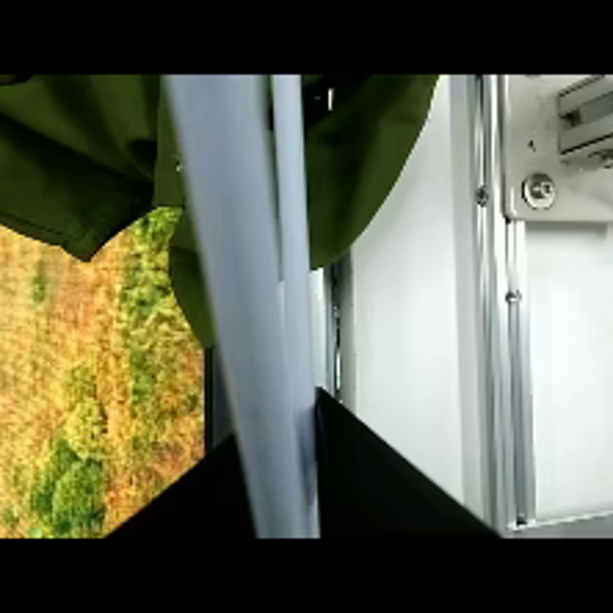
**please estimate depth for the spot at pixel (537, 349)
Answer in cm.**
The spot at pixel (537, 349) sits about 36.4 centimeters away.

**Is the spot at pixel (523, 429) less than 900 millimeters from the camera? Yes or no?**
yes

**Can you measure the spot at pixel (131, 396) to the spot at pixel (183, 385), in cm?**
My estimate is 2.4 centimeters.

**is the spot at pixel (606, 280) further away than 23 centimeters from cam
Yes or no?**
yes

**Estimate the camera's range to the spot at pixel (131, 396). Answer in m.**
Estimated at 0.302 meters.

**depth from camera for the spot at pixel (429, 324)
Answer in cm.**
About 34.6 centimeters from the camera.

